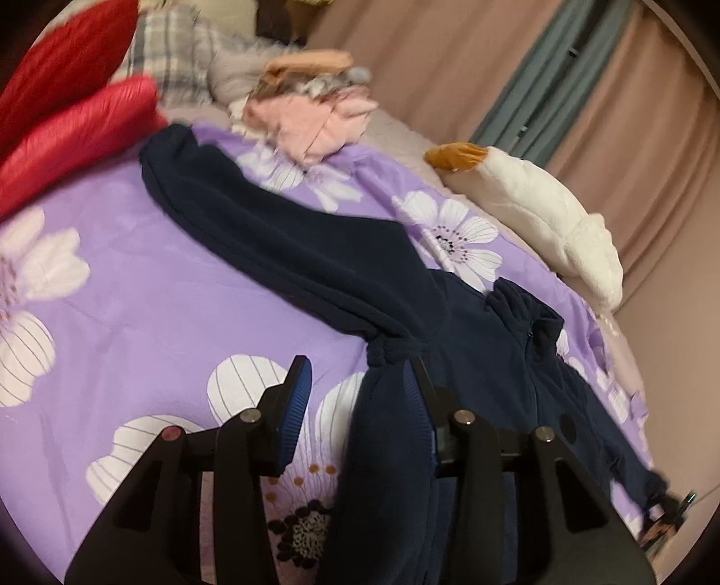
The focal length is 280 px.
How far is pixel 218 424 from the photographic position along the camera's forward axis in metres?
0.128

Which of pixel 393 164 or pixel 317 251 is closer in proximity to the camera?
pixel 317 251

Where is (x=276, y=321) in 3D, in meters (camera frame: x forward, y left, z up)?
(0.200, 0.063, -0.017)

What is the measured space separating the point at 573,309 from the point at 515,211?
9.47 inches

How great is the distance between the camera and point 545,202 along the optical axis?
46.9 cm

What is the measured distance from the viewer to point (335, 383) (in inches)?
7.30

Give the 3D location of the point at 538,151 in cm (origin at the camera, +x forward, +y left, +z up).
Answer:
(87.6, -76.2, 63.0)

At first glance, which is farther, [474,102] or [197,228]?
[474,102]

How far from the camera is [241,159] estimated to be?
1.131 feet

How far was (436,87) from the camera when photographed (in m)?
0.877

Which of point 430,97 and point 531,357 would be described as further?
point 430,97

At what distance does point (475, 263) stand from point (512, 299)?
0.133 m

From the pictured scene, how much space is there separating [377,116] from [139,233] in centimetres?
91.7

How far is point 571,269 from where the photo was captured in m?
0.462

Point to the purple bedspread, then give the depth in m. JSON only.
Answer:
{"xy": [135, 279], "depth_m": 0.159}

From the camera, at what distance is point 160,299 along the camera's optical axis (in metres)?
0.162

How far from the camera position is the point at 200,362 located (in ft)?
0.489

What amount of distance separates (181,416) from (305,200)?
0.283m
